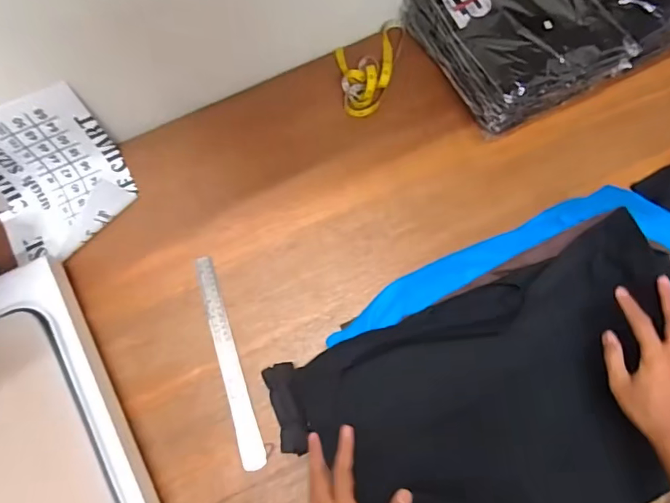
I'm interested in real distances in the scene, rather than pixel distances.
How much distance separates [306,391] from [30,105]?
57.8 centimetres

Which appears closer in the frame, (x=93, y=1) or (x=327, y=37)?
(x=93, y=1)

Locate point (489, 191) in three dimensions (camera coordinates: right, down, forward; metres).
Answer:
(0.256, -0.097, 0.750)

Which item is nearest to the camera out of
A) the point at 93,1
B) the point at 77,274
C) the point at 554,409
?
the point at 554,409

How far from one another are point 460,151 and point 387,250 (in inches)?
8.71

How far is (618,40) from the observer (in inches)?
28.52

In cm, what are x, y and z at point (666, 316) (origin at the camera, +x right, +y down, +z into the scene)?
(38.2, 7.4, 50.0)

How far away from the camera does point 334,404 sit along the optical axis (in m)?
0.547

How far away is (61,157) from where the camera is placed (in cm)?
79.8

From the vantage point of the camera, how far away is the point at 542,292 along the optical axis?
1.956 feet

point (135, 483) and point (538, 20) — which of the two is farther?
point (538, 20)

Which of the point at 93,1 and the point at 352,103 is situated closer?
the point at 93,1

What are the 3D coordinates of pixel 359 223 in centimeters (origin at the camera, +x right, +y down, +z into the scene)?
(4.2, -4.4, 75.7)

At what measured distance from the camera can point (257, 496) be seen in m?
0.641

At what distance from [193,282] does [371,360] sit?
0.338 meters

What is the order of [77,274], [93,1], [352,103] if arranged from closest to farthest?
[93,1] < [77,274] < [352,103]

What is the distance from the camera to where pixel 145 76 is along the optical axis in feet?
2.345

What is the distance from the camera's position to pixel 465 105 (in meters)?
0.822

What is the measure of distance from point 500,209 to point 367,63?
36.0cm

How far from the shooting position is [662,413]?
466 mm

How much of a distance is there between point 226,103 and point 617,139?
2.209 ft

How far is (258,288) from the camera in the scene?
0.737m

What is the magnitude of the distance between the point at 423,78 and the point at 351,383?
0.575 m
